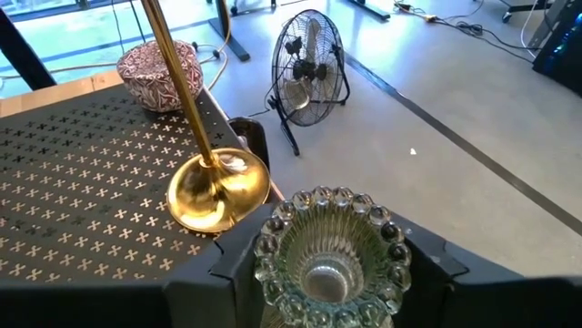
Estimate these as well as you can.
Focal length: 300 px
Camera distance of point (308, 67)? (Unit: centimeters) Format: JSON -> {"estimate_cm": 147}
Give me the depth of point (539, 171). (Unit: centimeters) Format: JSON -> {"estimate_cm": 146}
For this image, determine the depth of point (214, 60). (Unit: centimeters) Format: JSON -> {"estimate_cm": 221}
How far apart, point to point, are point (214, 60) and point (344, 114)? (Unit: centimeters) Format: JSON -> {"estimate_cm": 111}
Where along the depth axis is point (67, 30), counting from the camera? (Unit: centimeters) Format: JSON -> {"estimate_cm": 258}
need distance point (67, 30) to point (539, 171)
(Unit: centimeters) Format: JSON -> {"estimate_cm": 365}
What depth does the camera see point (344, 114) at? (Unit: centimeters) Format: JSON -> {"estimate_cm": 177}
